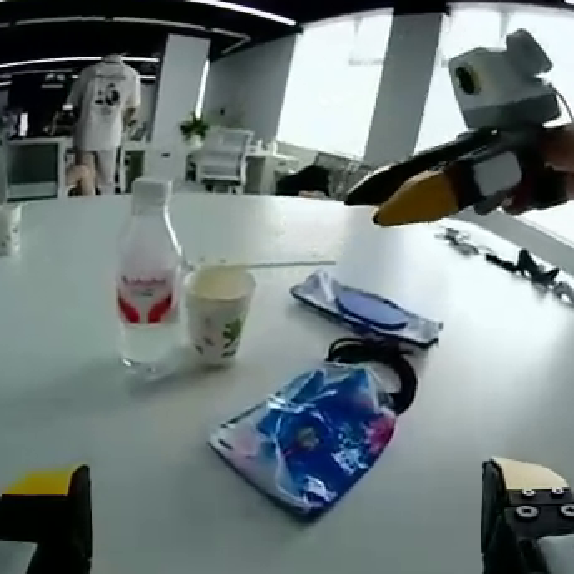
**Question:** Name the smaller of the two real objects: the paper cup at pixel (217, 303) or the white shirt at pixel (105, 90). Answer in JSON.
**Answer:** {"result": "paper cup"}

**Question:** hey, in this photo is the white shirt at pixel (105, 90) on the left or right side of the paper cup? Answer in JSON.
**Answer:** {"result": "left"}

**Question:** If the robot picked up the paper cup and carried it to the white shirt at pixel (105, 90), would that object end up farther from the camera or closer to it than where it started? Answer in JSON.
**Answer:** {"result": "farther"}

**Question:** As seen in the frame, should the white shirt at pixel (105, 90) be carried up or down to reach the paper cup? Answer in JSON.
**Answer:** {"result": "down"}

